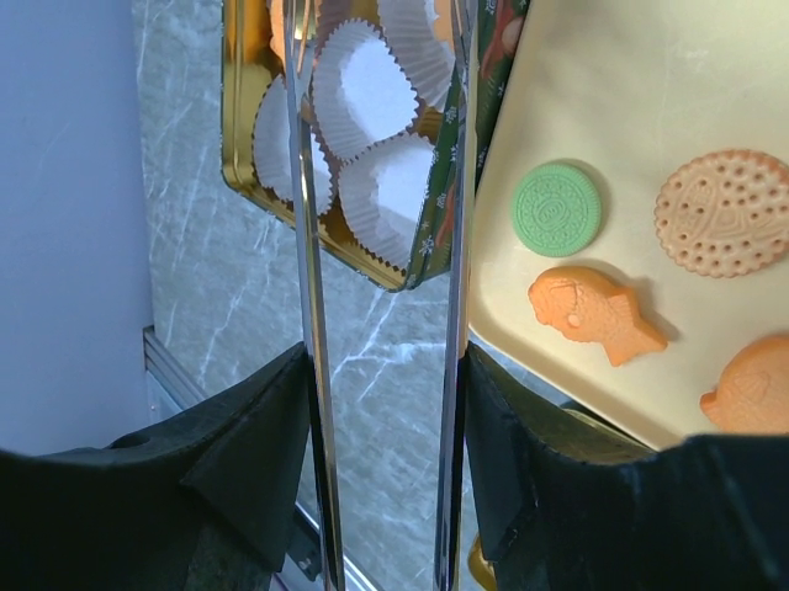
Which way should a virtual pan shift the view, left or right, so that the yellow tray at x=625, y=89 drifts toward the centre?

Right.

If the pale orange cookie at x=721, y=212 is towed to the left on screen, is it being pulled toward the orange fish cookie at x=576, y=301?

Yes.

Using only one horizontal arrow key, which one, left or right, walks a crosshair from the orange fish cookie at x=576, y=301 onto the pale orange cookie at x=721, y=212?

Right.

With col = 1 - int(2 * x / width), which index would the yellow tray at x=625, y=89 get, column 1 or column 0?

Column 0.

